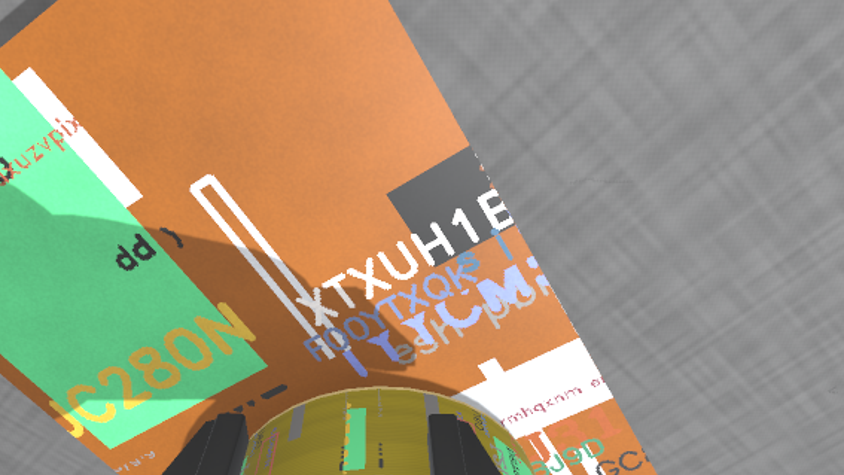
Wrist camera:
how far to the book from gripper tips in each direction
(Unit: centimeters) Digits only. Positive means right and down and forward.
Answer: (-2.1, -4.1, +2.1)
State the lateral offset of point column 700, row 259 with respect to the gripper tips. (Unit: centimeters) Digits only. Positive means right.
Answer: +9.8
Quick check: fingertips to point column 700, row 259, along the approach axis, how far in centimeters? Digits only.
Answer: 4.9
